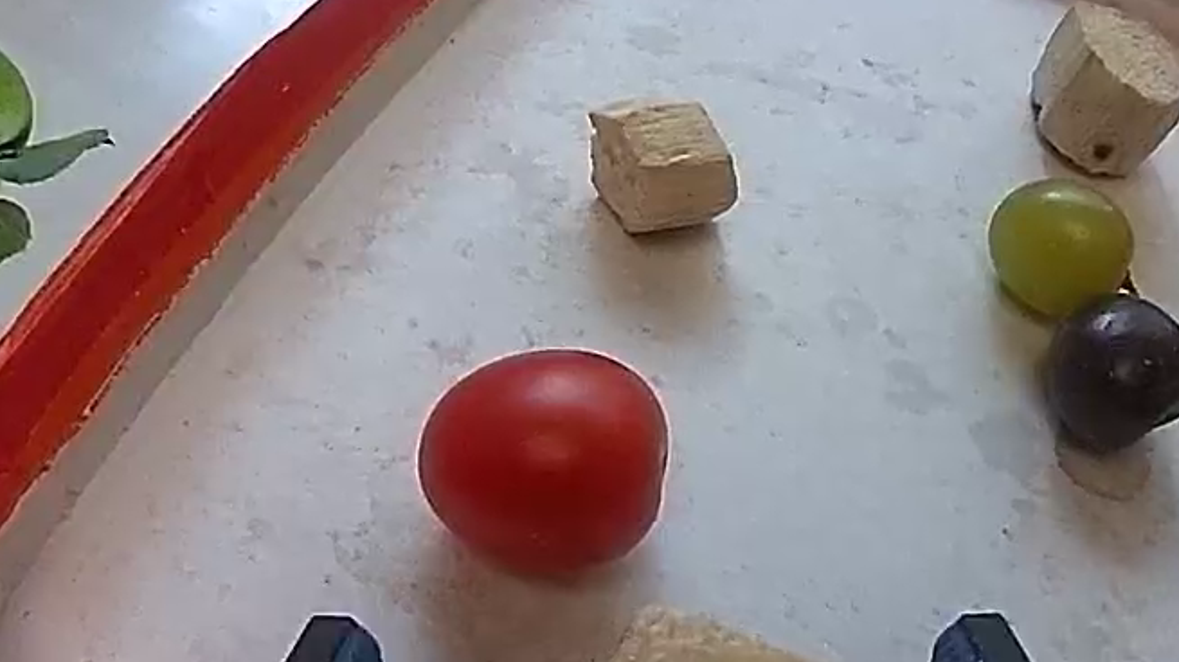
**Is the red tomato at (544, 456) to the right of the dark fruit at (1124, 366) or to the left of it, in the image?**
left

**If the green grape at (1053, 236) were picked up and set down at the red tomato at (544, 456), which way would it have moved across the image: left or right?**
left

**Is the width of the red tomato at (544, 456) greater than 5.8 cm?**
no

